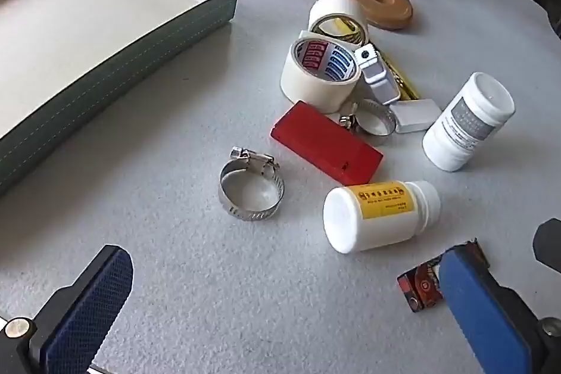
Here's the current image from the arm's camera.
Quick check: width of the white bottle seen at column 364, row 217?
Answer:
32 mm, roughly.
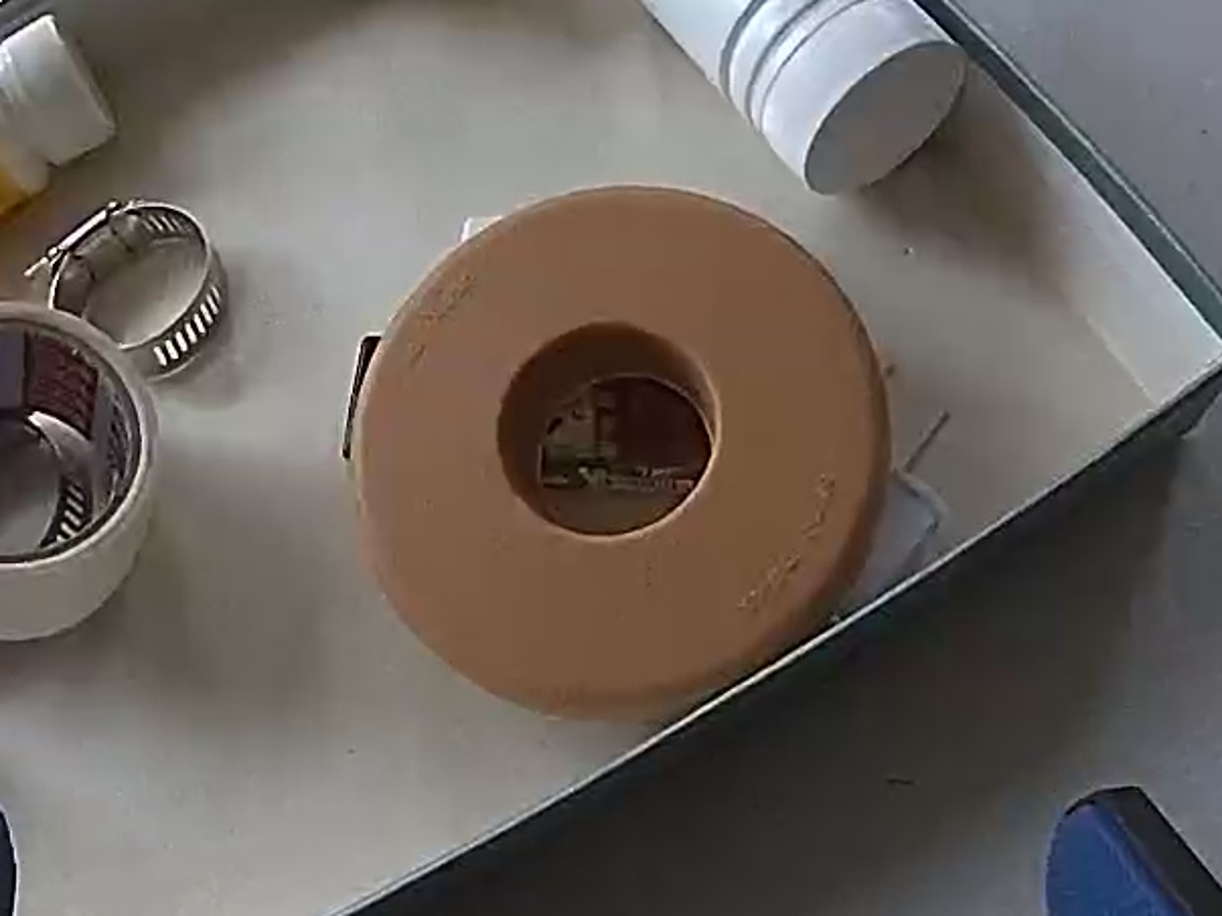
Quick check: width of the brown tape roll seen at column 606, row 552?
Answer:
83 mm, roughly.
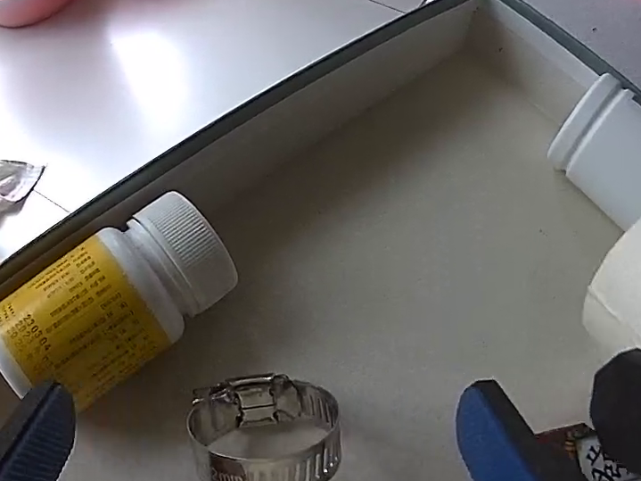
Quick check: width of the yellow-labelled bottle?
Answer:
32 mm, roughly.
